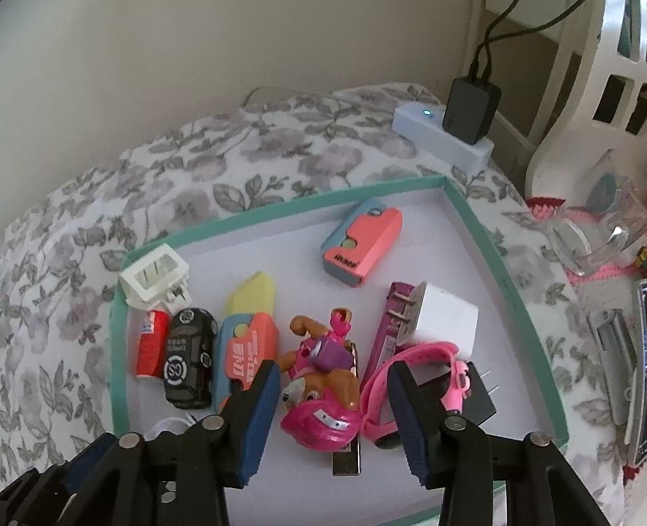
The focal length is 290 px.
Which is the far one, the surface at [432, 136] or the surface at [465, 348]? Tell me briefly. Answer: The surface at [432, 136] is further away.
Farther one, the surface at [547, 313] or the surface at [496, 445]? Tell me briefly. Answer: The surface at [547, 313] sits farther back.
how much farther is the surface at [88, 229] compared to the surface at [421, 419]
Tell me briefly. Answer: About 8.5 inches further away.
